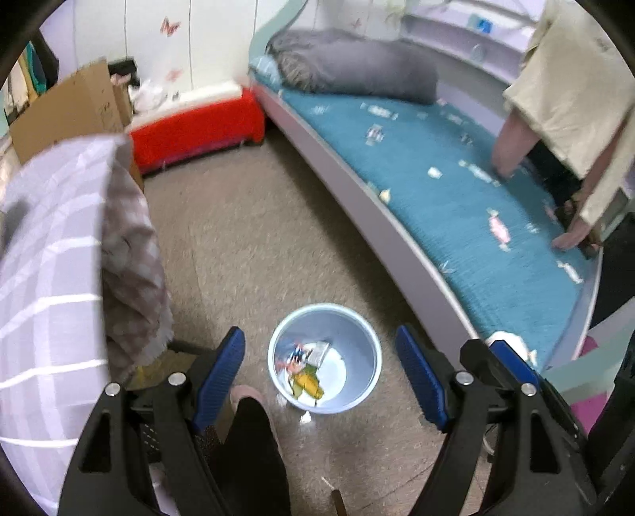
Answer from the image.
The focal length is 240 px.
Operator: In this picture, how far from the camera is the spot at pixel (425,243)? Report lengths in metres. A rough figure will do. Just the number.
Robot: 0.49
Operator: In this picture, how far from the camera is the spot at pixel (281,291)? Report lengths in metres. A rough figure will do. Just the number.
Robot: 0.86
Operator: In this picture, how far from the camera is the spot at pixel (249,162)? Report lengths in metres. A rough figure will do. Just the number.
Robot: 1.26
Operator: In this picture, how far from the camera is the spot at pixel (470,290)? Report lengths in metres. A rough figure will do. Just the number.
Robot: 0.41
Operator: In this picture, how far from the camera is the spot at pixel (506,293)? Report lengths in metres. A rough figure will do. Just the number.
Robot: 0.41
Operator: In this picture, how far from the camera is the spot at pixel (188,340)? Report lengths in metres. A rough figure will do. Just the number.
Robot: 0.71
